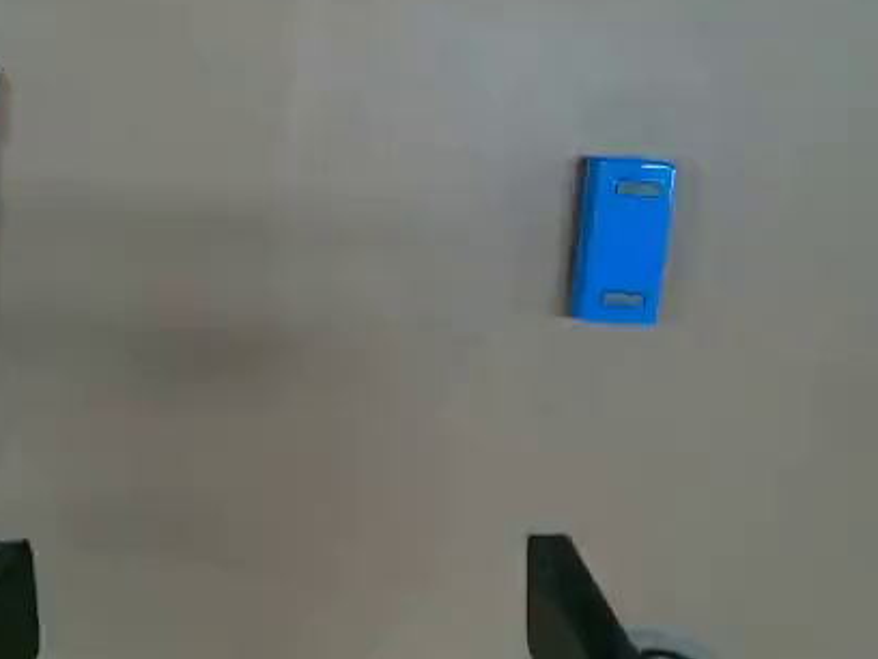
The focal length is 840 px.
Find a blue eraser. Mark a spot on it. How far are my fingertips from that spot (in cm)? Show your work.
Where the fingertips would meet: pixel (288, 541), depth ≈ 15.6 cm
Blue eraser: pixel (625, 190), depth ≈ 53.3 cm
Ahead = object depth - fingertip depth = 53.3 - 15.6 = 37.7 cm
Right of the fingertips ≈ 19.5 cm
Down from the fingertips ≈ -9.2 cm
Distance = √(ahead² + right² + down²) = √(37.7² + 19.5² + (-9.2)²) = 43.4 cm
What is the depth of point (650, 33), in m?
0.552
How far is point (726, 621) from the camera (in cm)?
60.4
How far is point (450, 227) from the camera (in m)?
0.574
